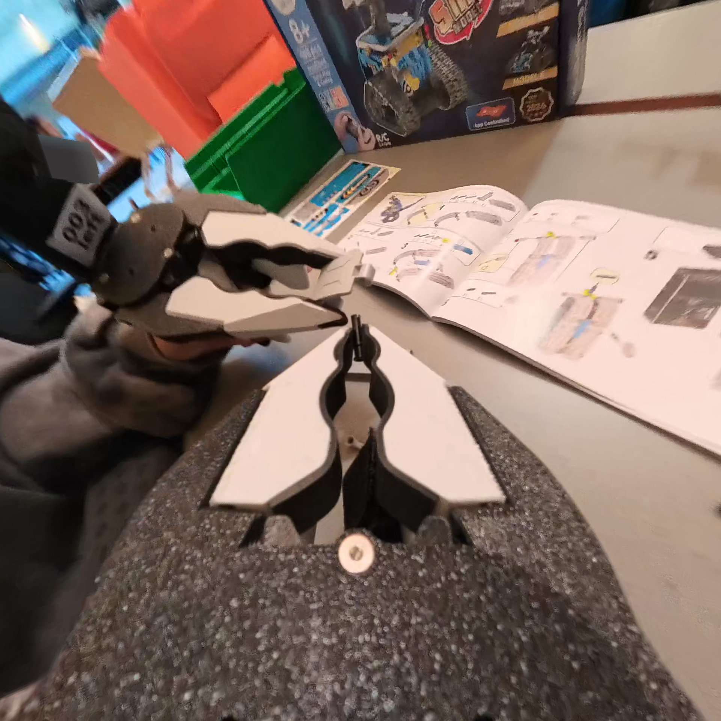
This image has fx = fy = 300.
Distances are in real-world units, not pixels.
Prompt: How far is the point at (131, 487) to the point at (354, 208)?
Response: Around 0.385 metres

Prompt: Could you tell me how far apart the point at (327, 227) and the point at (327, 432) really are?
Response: Around 0.377 metres

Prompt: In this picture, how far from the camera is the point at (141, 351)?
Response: Around 0.240 metres

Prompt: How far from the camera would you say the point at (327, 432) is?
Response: Around 0.079 metres

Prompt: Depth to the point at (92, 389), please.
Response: Around 0.252 metres

